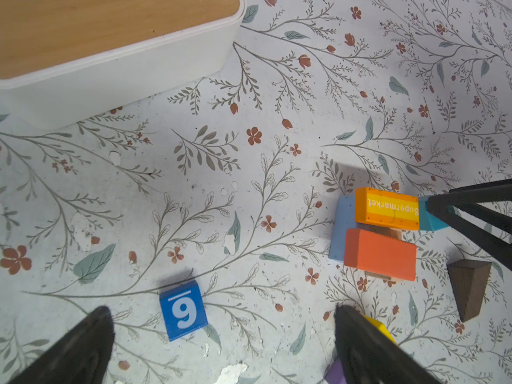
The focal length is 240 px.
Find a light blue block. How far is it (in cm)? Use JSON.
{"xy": [182, 304], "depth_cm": 17.4}
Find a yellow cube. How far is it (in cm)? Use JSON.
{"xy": [384, 208], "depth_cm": 20.3}
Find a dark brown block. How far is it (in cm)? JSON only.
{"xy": [468, 272], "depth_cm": 24.9}
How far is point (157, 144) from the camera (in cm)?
20.3
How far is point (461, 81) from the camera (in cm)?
32.5
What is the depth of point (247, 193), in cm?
21.8
